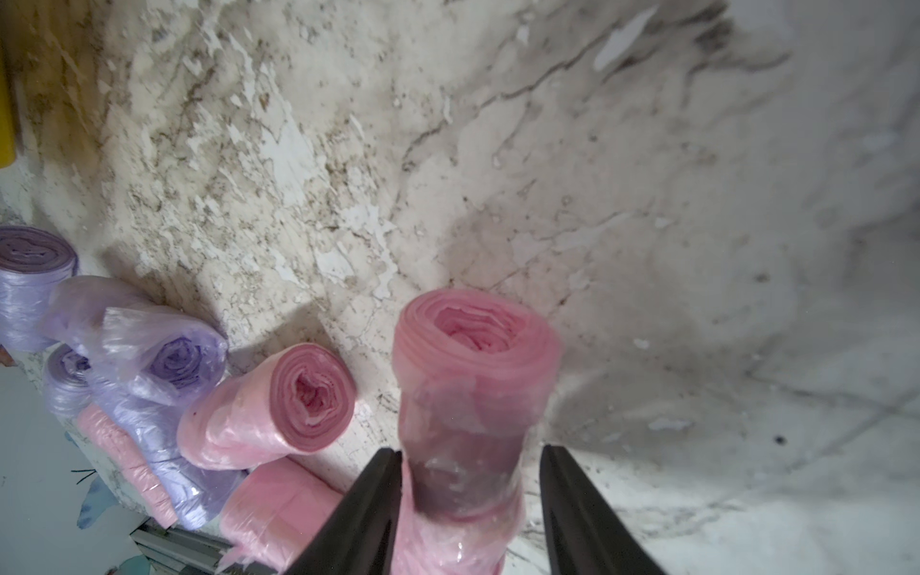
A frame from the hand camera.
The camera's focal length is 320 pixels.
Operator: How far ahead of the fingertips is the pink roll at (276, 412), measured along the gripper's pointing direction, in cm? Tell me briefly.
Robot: 1.7 cm forward.
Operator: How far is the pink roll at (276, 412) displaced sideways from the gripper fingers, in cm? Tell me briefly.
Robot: I'd say 6.4 cm left.
